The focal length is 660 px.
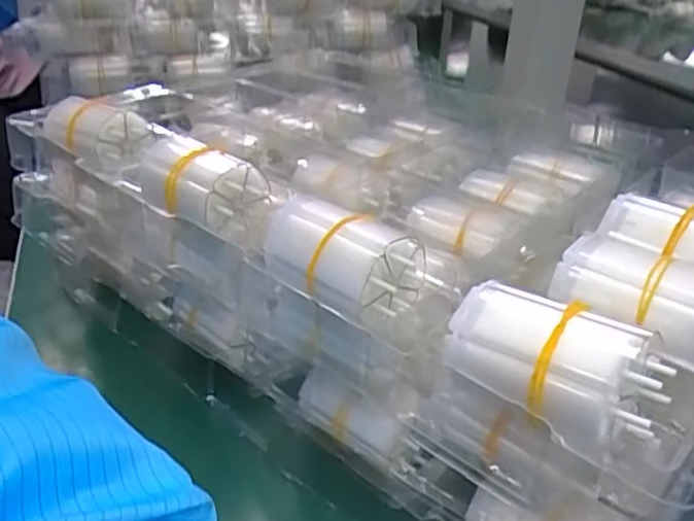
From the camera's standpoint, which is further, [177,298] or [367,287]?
[177,298]

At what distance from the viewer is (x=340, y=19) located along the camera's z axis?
674mm

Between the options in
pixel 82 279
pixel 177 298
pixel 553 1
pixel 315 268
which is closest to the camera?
pixel 315 268

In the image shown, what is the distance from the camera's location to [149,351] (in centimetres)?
36.8

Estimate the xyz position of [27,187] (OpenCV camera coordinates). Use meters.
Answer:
(-0.198, -0.045, 0.407)

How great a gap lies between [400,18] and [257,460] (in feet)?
1.713

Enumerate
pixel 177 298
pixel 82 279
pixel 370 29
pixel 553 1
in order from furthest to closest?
pixel 370 29 → pixel 553 1 → pixel 82 279 → pixel 177 298

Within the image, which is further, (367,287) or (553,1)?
(553,1)

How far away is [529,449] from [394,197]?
0.214 m

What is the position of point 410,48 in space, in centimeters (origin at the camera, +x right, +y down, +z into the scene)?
(6.8, -22.6, 70.1)

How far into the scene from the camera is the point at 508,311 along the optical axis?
21.2cm

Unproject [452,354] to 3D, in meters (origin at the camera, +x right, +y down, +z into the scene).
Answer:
(0.035, 0.031, 0.215)

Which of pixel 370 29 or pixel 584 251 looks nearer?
pixel 584 251

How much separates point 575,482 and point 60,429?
17.5 centimetres

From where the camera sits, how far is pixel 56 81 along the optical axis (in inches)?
25.43

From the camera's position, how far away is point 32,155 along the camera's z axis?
399mm

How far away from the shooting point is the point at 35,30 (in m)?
0.643

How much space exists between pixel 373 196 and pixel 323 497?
177 mm

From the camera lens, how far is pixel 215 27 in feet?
2.058

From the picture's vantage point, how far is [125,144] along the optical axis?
1.190 ft

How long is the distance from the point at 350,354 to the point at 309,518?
7.6 cm

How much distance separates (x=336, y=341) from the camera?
0.273 meters

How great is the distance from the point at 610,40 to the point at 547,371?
174.9cm
